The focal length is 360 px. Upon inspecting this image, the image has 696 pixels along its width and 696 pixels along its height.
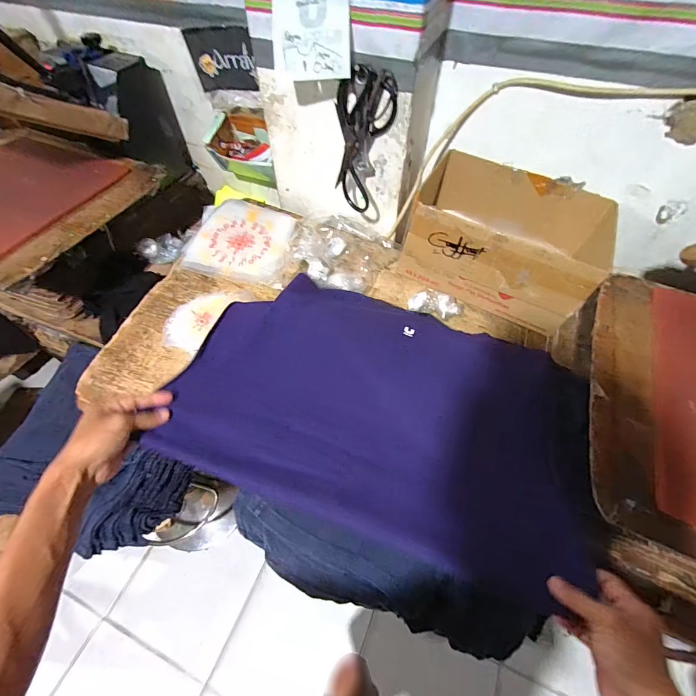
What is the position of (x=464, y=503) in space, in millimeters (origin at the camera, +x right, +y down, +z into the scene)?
(155, 207, 481)

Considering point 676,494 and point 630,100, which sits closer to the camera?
point 676,494

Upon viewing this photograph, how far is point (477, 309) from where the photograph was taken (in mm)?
807

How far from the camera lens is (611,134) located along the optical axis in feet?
2.22

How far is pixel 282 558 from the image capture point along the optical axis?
522mm

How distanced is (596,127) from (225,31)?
82.4 cm

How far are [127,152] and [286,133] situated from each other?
0.43 metres

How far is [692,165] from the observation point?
0.66 meters

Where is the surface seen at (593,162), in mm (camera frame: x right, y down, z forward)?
(489, -371, 718)

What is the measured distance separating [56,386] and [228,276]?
55.4 centimetres

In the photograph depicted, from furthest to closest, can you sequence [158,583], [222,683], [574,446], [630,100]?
[158,583]
[222,683]
[630,100]
[574,446]

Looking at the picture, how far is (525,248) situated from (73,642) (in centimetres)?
175.1

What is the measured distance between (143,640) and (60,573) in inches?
47.17

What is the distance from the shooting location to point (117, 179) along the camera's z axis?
2.885ft

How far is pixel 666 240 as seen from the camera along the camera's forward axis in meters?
0.77

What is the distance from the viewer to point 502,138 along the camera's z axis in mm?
759

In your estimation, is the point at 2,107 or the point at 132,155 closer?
the point at 2,107

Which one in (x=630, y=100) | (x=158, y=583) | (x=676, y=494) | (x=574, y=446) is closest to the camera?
(x=676, y=494)

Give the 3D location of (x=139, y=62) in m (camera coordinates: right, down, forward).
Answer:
(-0.506, -0.693, 0.874)

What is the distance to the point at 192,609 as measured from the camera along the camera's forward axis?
1.23 meters

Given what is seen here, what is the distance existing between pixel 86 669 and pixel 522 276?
1698 mm

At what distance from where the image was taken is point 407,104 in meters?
0.63

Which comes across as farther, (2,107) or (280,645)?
(280,645)
